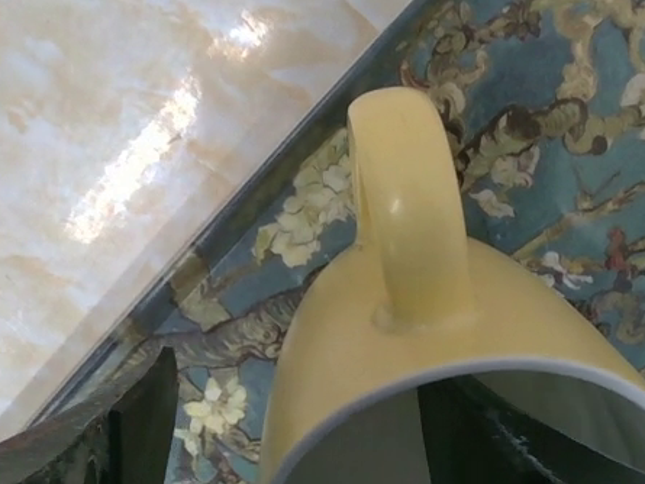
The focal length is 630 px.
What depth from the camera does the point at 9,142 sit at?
186mm

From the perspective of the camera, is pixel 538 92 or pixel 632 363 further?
pixel 632 363

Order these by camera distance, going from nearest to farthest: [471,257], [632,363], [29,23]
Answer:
[471,257], [29,23], [632,363]

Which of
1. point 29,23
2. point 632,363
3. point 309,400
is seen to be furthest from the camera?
point 632,363

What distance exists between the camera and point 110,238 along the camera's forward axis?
0.197 metres

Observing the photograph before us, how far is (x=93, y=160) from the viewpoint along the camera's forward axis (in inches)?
7.43

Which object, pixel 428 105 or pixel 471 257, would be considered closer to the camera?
pixel 428 105

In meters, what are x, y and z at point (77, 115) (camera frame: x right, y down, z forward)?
(-0.072, -0.037, 0.184)

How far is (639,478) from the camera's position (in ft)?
0.252

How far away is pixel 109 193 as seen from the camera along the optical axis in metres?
0.192

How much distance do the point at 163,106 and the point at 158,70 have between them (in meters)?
0.010

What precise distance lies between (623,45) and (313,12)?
86 millimetres

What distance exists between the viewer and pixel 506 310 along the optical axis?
10.5 cm

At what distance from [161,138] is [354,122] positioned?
98 millimetres

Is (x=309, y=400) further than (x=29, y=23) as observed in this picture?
No

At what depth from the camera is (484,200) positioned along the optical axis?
0.625 ft

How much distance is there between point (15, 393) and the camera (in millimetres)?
216

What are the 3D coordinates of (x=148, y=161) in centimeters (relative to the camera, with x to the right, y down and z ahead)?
(-5.2, -2.4, 18.9)

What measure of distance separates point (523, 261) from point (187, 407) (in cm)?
12.2

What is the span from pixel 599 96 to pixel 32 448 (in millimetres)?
169

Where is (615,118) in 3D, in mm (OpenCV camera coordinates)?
(84, -36, 183)

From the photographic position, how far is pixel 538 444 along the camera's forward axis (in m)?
0.089

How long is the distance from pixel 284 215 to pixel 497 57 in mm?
75
